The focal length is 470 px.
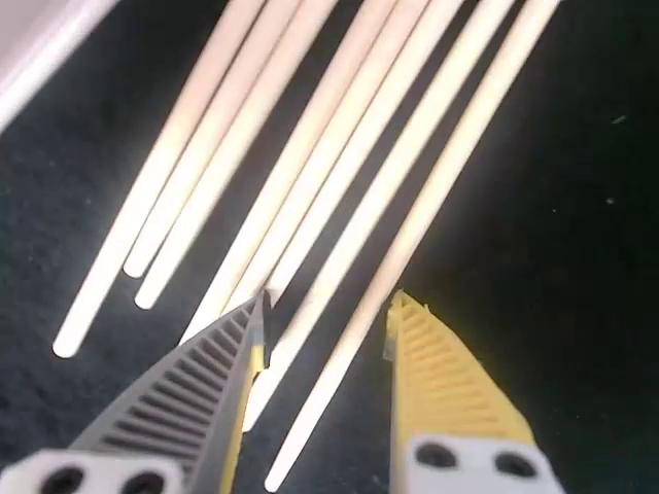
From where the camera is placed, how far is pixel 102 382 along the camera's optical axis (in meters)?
0.140

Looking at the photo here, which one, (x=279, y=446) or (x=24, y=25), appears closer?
(x=24, y=25)

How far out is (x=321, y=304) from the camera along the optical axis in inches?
5.05

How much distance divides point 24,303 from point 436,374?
11.4 cm

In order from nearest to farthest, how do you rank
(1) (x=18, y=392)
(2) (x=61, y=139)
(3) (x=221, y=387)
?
1. (3) (x=221, y=387)
2. (2) (x=61, y=139)
3. (1) (x=18, y=392)

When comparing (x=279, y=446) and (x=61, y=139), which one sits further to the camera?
(x=279, y=446)

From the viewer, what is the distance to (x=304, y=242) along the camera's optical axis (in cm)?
12.3

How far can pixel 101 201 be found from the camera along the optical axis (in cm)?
12.1

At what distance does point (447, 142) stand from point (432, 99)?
1.1 centimetres

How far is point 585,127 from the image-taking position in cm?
11.0

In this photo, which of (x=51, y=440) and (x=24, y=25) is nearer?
(x=24, y=25)

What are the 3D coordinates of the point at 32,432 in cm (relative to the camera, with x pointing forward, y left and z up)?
(14.5, 8.8, -6.0)

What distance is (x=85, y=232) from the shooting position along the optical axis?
0.124 meters

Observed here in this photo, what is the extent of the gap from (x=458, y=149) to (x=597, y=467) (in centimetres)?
10.9

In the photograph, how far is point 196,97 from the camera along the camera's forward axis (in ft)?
0.365

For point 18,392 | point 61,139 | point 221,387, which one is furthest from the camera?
point 18,392

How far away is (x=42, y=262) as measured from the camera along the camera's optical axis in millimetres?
128

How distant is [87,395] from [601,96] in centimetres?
16.0

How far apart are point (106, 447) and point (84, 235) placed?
0.214 ft

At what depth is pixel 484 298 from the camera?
125 millimetres

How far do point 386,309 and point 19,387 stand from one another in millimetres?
113

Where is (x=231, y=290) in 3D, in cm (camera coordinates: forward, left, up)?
(12.8, 2.4, -1.4)

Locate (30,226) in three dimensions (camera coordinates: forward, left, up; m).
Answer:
(0.125, 0.076, 0.004)
